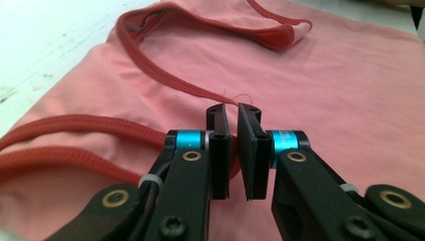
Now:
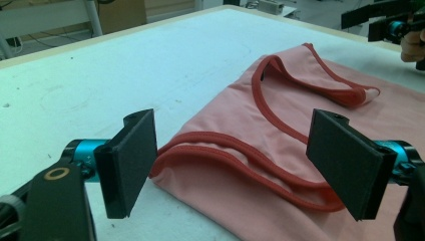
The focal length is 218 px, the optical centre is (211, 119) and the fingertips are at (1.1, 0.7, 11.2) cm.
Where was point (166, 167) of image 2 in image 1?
[3, 194]
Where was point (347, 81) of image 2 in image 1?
[276, 16]
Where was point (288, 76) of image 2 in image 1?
[197, 20]
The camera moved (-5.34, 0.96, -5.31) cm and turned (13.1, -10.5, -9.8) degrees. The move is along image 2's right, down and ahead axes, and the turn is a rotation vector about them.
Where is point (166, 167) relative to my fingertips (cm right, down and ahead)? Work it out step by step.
Same point in image 1: (3, 194)
Lens distortion: small
Corrected for the turn = (3, 194) rotated by (-13.1, 10.5, 9.8) degrees = (43, 206)
Shift in x = 43 - 166 = -123 px
Pixels from centre = 43 - 211 = -168 px
Depth = (focal length · move right - pixels from centre · move ahead) / shift = (218 · (-5.34) - (-168) · (-5.31)) / (-123) = (-1164.12 - 892.08) / (-123) = -2056.2 / (-123) = 16.7 cm
Right of the camera = (x - centre x) · depth / focal length = (166 - 211) · 16.7 / 218 = -3.4 cm
Down from the camera = (y - centre y) · depth / focal length = (167 - 119) · 16.7 / 218 = 3.7 cm
From the fingertips = (right, down, depth) - fingertips = (-3.4, 3.7, 16.7) - (1.1, 0.7, 11.2) = (-4.5, 3.0, 5.5) cm
Between the fingers? no
